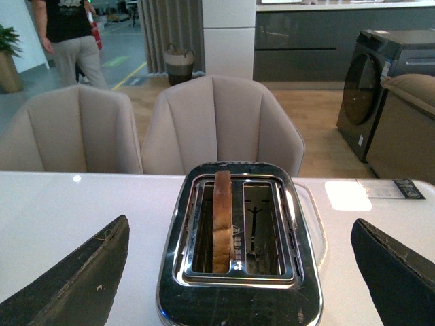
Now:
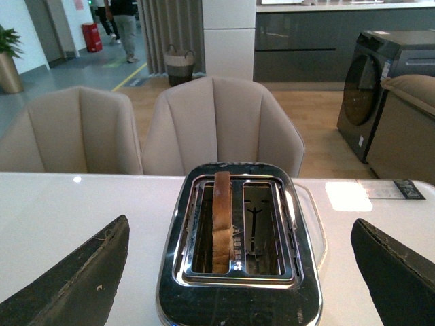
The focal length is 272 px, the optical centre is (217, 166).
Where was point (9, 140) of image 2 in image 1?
[8, 139]
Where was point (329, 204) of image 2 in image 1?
[329, 203]
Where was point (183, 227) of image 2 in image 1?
[183, 227]
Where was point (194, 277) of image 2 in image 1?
[194, 277]
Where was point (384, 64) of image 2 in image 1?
[384, 64]
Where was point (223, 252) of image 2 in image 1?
[224, 252]
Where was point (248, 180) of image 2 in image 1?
[248, 180]
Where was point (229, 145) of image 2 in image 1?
[229, 144]
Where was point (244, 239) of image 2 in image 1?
[244, 239]
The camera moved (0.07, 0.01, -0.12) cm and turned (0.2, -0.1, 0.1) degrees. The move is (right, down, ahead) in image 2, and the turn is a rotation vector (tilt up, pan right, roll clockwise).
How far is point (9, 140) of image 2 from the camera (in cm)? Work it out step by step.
In image 1: (8, 139)
Lens distortion: small
With the camera's turn undone = (8, 139) rotated by (-0.2, 0.1, -0.1) degrees = (9, 140)
Disparity in x = 9 - 9 = 0 px, too small to triangulate
Depth ~ 81.1 cm
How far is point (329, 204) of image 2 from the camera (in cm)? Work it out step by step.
In image 1: (329, 203)
Lens distortion: small
With the camera's turn undone = (329, 203) rotated by (-0.2, 0.1, -0.1) degrees = (330, 204)
Disparity in x = 330 - 329 = 1 px, too small to triangulate
Depth ~ 61.9 cm
